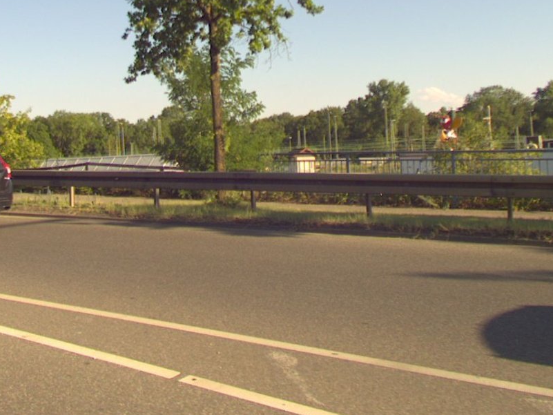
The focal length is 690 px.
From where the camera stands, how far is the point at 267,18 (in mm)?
12317

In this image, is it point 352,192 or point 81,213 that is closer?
point 352,192

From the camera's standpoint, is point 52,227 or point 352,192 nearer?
point 352,192

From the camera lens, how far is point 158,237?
10289 mm

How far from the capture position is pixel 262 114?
1686cm

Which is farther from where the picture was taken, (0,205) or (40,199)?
(40,199)

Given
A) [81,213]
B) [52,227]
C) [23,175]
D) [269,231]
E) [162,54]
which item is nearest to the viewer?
[23,175]

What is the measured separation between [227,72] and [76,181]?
194 inches

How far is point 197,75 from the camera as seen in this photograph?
615 inches

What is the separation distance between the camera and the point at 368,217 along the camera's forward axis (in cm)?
1235

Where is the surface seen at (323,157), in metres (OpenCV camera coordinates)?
(1.00, -1.08, 15.36)

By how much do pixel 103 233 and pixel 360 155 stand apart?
6.31m

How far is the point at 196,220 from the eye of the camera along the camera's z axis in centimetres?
1145

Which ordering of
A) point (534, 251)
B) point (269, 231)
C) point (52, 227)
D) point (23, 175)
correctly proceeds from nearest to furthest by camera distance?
1. point (534, 251)
2. point (23, 175)
3. point (269, 231)
4. point (52, 227)

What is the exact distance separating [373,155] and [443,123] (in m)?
23.7

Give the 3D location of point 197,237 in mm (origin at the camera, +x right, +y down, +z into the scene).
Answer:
(-1195, 431, 10280)

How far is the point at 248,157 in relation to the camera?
16359 millimetres

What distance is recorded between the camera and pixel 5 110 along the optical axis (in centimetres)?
2075

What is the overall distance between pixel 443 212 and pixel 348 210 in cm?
181

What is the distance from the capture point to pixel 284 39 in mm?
14318

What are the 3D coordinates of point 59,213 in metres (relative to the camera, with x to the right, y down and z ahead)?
(-3.42, 0.11, 10.57)

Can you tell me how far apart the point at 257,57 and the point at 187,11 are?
2636 mm

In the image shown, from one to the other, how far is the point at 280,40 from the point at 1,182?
6965 mm
